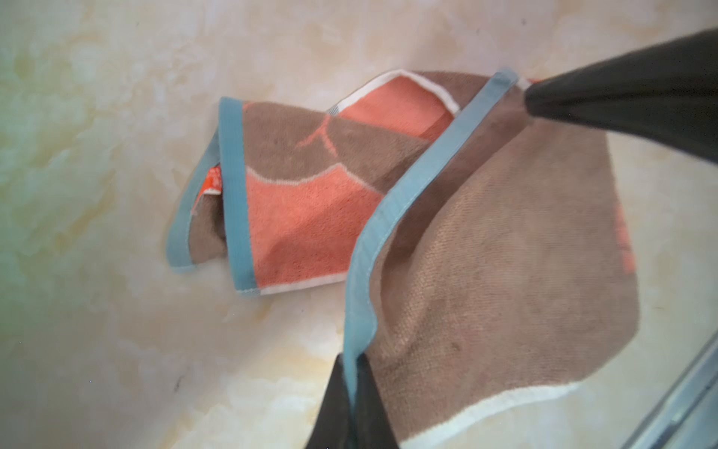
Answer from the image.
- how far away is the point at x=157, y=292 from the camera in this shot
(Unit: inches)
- 6.6 inches
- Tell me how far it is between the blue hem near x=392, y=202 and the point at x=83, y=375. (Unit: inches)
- 8.7 inches
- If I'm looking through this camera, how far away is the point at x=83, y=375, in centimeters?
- 16.2 centimeters
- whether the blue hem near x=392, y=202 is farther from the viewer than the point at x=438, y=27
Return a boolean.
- false
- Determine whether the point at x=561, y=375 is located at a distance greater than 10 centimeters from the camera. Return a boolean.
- true
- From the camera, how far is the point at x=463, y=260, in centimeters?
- 13.0 centimeters
